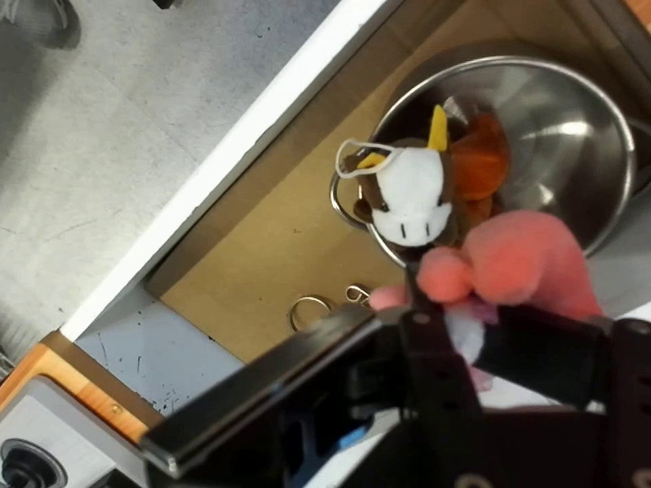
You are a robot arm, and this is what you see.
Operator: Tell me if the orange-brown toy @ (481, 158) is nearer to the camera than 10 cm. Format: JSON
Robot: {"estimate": false}
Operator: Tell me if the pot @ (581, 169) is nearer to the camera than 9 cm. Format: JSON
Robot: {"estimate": false}
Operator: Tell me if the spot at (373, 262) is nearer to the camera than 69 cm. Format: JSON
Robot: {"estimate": true}
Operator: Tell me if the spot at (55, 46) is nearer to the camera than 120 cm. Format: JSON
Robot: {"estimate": true}
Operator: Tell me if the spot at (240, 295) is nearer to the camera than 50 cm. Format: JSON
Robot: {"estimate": true}
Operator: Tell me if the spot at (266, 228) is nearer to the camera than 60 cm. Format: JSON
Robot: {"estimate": true}
